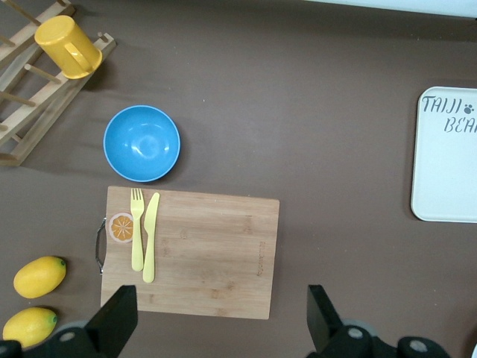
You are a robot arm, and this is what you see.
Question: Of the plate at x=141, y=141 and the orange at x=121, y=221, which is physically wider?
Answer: plate

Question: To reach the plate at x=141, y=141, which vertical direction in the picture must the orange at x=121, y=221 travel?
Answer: up

